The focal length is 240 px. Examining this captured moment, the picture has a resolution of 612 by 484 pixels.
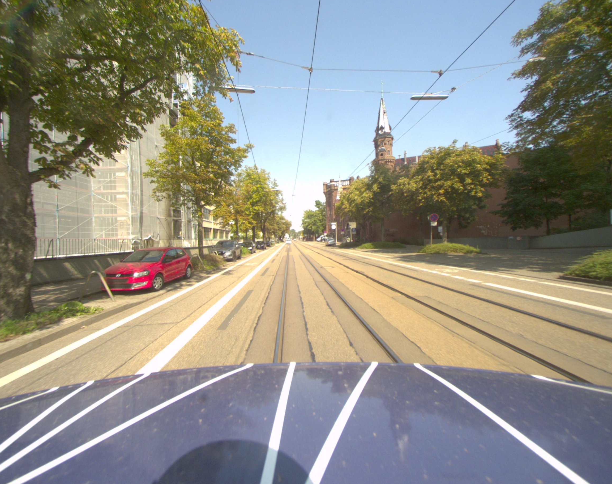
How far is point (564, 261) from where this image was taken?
1226 cm

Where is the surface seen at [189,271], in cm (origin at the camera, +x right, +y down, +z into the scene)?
(-515, 130, 1034)

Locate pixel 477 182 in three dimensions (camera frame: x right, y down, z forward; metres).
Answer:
(11.85, -4.09, 17.46)

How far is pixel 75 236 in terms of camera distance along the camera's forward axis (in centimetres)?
1758

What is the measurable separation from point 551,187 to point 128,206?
42802mm

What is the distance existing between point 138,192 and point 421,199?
23.7m

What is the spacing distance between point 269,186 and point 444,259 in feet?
83.6

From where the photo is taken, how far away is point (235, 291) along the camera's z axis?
779 cm

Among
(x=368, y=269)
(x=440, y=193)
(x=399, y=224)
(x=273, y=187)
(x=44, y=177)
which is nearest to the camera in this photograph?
(x=44, y=177)

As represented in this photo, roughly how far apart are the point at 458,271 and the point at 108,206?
88.3 feet

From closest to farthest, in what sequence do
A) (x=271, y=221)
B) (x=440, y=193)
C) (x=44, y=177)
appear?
(x=44, y=177)
(x=440, y=193)
(x=271, y=221)

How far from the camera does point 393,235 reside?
137 ft

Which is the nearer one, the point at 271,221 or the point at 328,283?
the point at 328,283

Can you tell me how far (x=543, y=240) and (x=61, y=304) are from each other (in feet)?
114

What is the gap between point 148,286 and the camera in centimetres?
739

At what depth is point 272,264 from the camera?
15.9m

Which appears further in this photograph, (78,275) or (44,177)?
(78,275)

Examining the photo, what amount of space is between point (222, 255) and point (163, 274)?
9.03 meters

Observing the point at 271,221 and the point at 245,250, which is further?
the point at 271,221

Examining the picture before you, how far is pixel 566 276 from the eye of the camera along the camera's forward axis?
789 centimetres

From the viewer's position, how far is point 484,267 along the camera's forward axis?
1201cm

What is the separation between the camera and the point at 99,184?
63.2ft

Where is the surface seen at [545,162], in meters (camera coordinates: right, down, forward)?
(22.98, -7.59, 24.56)
